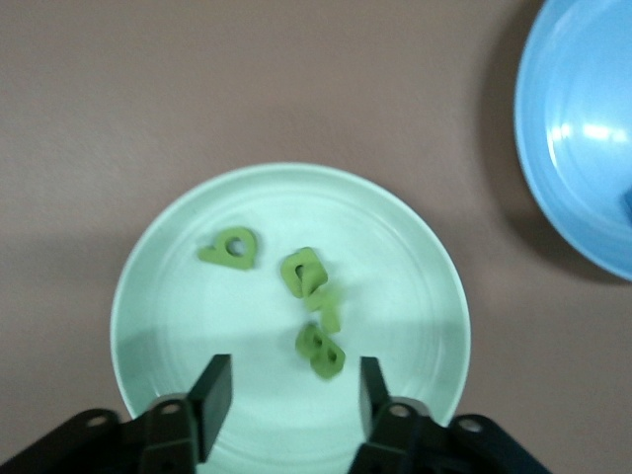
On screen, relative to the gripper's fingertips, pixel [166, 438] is lower.
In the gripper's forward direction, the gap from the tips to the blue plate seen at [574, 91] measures 5.8 centimetres.
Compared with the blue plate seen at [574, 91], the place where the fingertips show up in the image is lower.
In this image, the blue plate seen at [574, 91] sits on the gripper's right.
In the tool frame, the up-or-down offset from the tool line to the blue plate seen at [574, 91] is 14.1 centimetres up.
